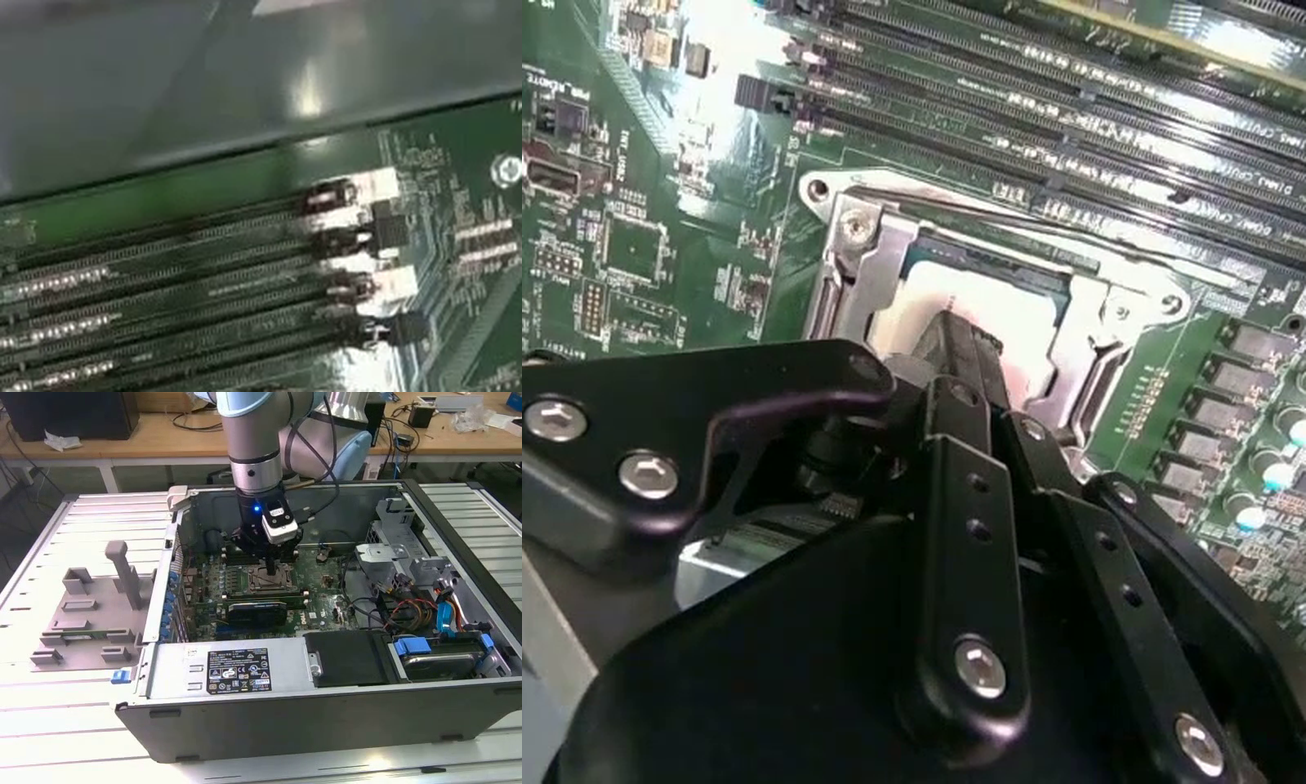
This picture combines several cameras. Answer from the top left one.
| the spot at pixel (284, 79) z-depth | 11.3 cm |
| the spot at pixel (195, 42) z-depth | 7.9 cm |
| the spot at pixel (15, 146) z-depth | 11.4 cm |
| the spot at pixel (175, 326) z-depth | 17.0 cm |
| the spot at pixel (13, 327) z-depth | 16.1 cm |
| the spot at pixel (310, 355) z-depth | 17.9 cm |
